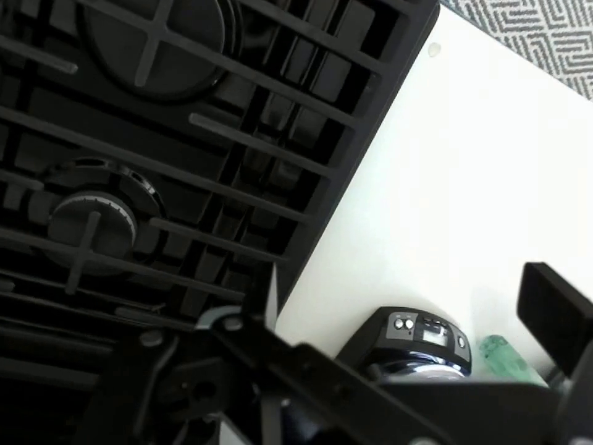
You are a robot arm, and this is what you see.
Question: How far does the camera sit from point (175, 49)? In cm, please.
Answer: 36.7 centimetres.

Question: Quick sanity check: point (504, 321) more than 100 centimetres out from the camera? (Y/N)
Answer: N.

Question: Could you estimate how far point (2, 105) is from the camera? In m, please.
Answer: 0.356 metres.

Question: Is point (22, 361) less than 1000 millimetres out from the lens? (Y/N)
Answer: Y.

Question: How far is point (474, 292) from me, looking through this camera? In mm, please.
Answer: 553 millimetres.

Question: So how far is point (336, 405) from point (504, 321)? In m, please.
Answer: 0.576 metres.

